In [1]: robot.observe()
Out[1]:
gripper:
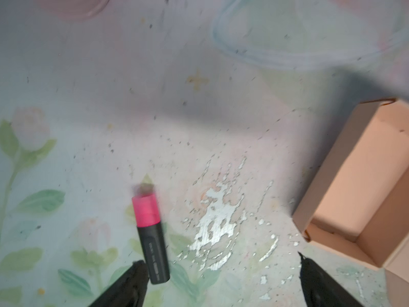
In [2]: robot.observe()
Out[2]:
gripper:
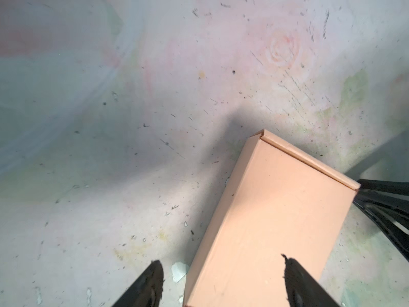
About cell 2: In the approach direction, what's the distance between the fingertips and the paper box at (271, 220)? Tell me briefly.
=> Something like 4.3 centimeters.
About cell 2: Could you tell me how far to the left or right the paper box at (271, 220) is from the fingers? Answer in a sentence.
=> That's 3.8 centimeters right.
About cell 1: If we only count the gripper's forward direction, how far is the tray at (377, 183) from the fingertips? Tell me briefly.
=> 12.8 centimeters in the pointing direction.
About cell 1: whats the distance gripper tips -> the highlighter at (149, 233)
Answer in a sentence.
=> I estimate 13.8 centimeters.
